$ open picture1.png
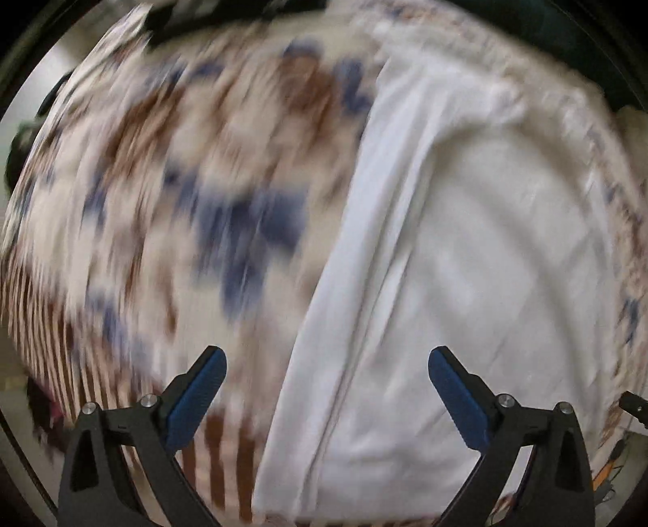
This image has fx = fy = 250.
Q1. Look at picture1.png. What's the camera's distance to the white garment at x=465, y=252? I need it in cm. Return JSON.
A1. {"answer_cm": 18.1}

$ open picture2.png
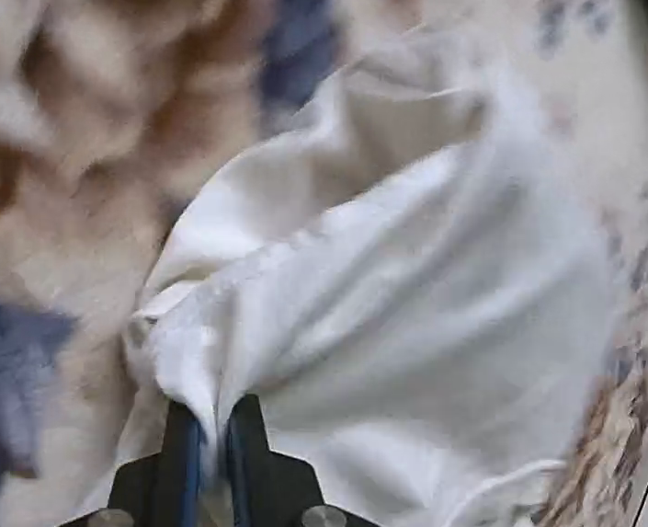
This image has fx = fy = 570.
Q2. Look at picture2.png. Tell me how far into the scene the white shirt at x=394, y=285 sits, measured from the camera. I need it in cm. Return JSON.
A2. {"answer_cm": 14.2}

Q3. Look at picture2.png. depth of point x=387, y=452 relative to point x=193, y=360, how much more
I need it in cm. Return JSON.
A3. {"answer_cm": 4.1}

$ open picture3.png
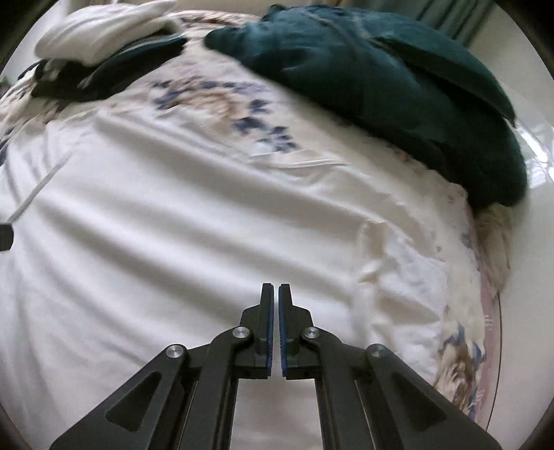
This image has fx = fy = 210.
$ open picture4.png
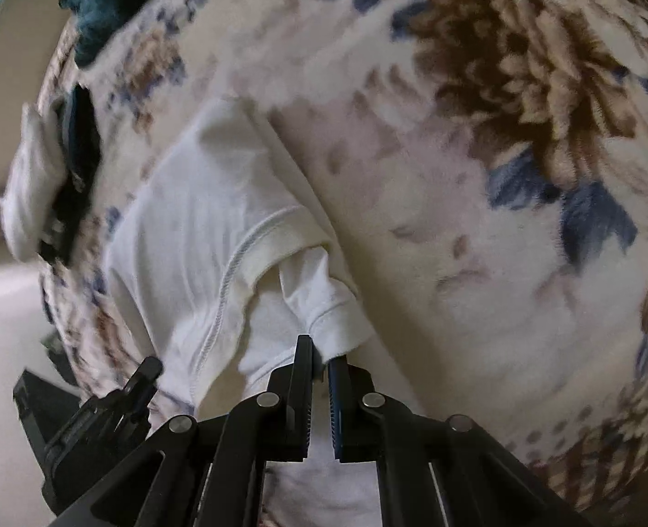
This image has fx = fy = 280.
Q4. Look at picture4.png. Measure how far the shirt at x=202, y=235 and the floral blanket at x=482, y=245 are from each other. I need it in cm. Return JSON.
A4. {"answer_cm": 16.3}

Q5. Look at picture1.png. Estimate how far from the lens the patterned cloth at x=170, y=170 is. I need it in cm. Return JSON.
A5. {"answer_cm": 20.4}

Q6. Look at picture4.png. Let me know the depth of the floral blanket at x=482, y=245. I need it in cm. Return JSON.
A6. {"answer_cm": 13.2}

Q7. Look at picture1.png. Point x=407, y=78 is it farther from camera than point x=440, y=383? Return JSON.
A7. {"answer": true}

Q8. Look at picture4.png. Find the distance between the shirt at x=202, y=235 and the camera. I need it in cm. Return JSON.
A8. {"answer_cm": 16.4}

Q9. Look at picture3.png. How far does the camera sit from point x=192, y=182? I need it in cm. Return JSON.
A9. {"answer_cm": 16.4}

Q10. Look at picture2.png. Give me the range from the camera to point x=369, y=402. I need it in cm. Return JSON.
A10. {"answer_cm": 15.0}

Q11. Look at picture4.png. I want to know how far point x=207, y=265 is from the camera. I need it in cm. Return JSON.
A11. {"answer_cm": 16.7}

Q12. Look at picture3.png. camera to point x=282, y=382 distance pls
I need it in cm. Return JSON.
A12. {"answer_cm": 11.7}

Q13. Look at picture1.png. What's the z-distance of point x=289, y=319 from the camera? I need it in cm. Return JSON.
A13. {"answer_cm": 19.0}

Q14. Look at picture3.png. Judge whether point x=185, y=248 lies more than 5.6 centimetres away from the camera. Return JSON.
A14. {"answer": true}

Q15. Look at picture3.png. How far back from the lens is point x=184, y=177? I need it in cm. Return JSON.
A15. {"answer_cm": 16.3}

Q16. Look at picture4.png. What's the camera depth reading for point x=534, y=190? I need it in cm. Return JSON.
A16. {"answer_cm": 11.4}

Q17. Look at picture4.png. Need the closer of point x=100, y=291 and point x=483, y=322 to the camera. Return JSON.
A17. {"answer": "point x=483, y=322"}

